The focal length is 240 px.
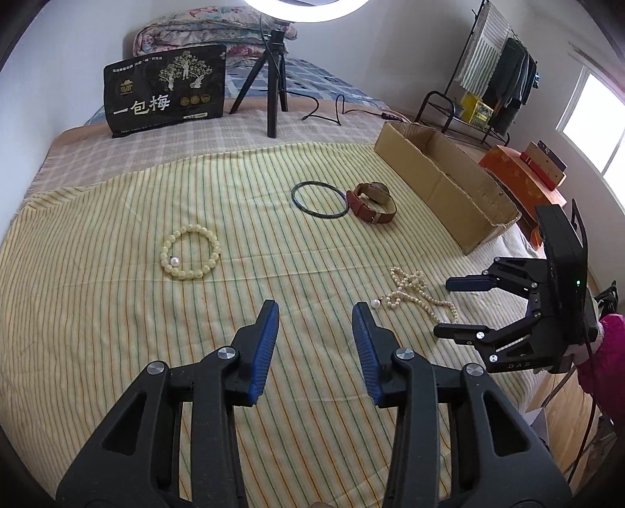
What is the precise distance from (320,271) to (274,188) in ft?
0.398

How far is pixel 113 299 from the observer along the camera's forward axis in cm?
14.8

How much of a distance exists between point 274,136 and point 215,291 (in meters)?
0.291

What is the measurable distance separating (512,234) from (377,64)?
5.801ft

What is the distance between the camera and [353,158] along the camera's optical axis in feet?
1.200

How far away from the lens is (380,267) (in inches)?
9.34

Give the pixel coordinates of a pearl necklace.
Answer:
[414,292]

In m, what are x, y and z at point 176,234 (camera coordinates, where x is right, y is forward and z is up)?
(-0.131, 0.203, 0.012)

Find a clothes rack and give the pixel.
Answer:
(497, 70)

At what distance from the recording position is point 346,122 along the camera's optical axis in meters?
0.477

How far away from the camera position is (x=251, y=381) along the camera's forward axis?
0.212 ft

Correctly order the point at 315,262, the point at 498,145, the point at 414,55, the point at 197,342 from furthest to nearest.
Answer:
1. the point at 414,55
2. the point at 498,145
3. the point at 315,262
4. the point at 197,342

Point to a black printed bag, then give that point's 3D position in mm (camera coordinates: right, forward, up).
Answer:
(164,90), at (-258, 292, 270)

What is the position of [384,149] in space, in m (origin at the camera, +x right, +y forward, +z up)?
(0.120, 0.374, 0.166)

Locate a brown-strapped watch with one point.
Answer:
(371, 201)

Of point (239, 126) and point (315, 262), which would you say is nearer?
point (315, 262)

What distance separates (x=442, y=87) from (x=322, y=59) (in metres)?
1.310

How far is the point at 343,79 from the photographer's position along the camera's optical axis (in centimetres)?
149.0

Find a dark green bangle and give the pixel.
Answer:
(295, 198)

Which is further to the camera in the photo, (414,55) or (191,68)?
(414,55)

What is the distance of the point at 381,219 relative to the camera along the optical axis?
27.3cm

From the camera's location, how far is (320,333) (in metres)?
0.182

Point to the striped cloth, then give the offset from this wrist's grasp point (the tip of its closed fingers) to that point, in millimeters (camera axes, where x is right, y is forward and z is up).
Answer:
[116, 313], offset (-161, 12, -20)
